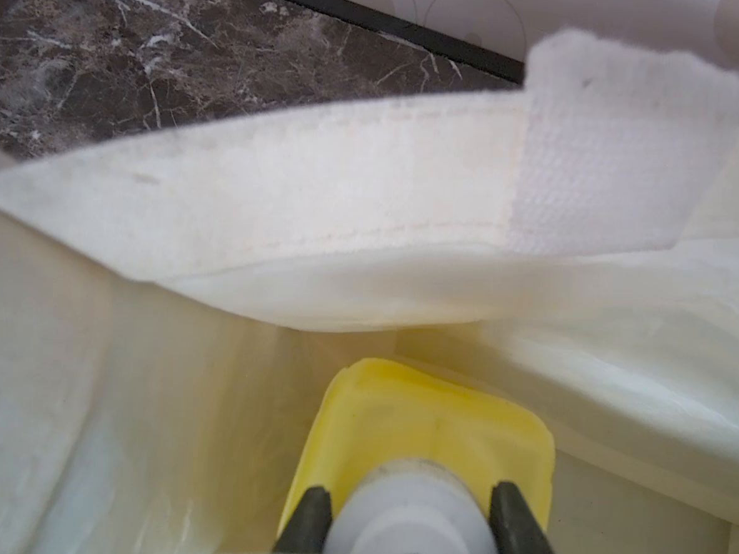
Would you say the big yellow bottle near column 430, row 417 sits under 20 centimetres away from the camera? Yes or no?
Yes.
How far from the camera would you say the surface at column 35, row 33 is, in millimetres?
422 millimetres.
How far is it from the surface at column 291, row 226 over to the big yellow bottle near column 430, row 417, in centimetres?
6.3 centimetres.
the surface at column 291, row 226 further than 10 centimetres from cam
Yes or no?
No.
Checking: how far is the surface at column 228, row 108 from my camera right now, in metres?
0.388 metres.
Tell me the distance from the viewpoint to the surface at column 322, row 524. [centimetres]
8.5 centimetres.
